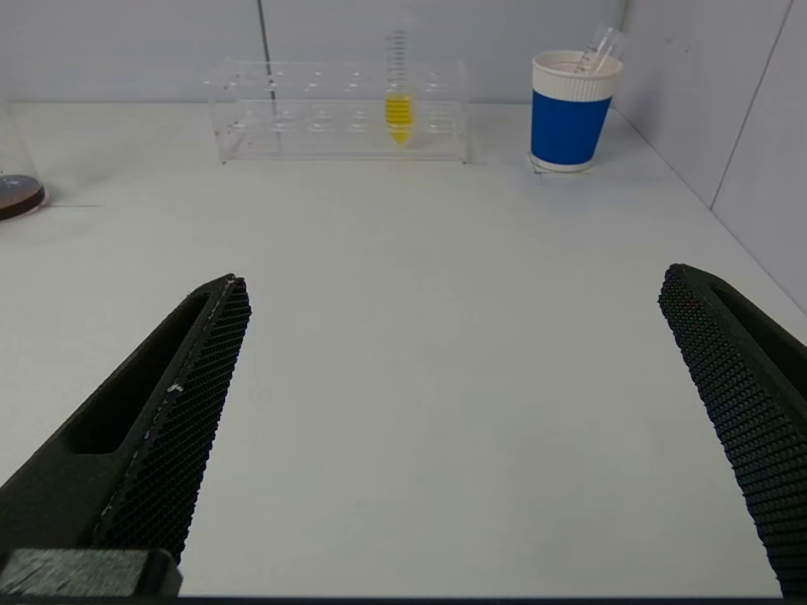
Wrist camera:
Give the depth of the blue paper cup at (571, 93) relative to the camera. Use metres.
approximately 0.456 metres
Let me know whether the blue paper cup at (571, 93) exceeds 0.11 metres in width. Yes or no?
no
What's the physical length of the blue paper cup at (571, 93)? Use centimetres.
approximately 10.7 centimetres
